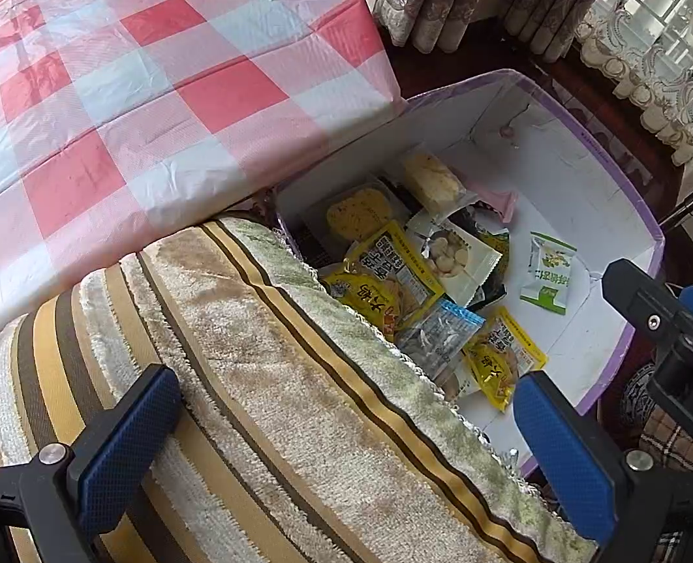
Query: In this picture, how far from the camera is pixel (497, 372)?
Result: The estimated depth of pixel (497, 372) from the camera is 32.5 cm.
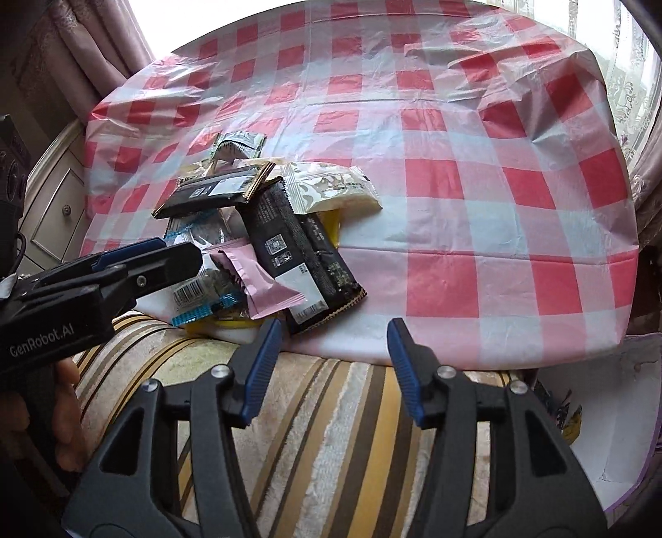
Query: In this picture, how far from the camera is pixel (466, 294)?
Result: The estimated depth of pixel (466, 294) from the camera is 17.2 cm.
